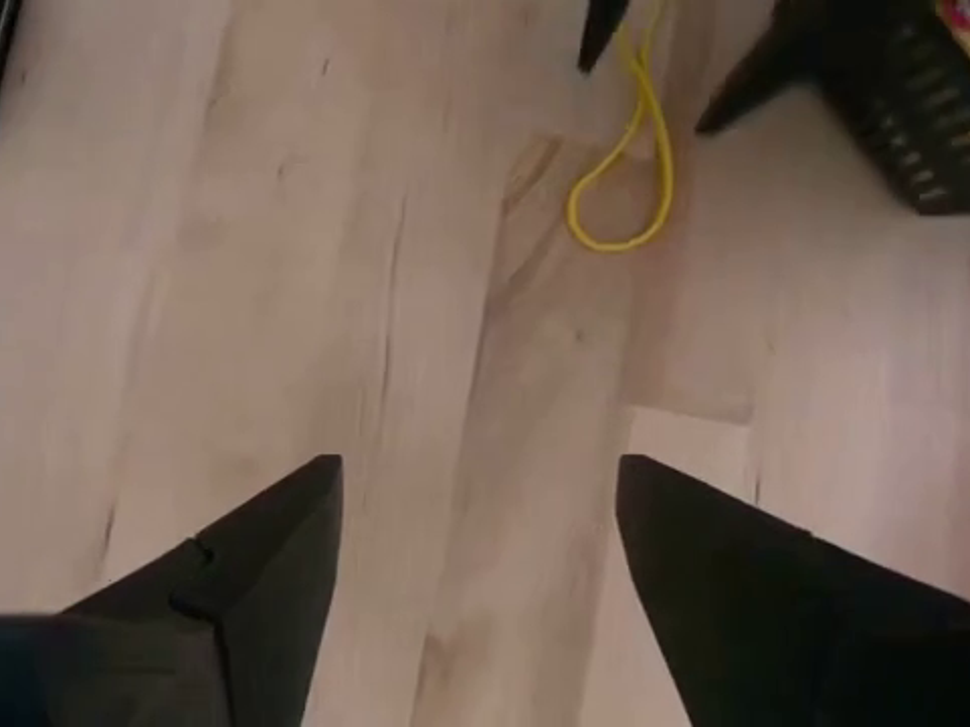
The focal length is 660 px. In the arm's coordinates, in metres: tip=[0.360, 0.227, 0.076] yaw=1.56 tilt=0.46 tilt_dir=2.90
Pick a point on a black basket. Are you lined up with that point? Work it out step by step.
Black basket: pixel (962, 162)
Going straight down, the gripper lands at: (435, 452)
Gap right in the image ≈ 0.164 m
Gap up in the image ≈ 0.090 m
Image right, in the arm's axes = (cos(yaw), sin(yaw)) = (cos(1.56), sin(1.56)) = (0.011, 1.000)
Image up, in the arm's axes = (-sin(yaw), cos(yaw)) = (-1.000, 0.011)
Move = gap right × image right + gap up × image up = 0.164 × (0.011, 1.000) + 0.090 × (-1.000, 0.011) = (-0.088, 0.165) m
Target = tip + move = (0.360, 0.227) + (-0.088, 0.165) = (0.272, 0.392) m
Length of the move = √((-0.088)² + 0.165²) = 0.187 m
Lined up (within 0.02 m)? 0.187 ≥ 0.02, so no
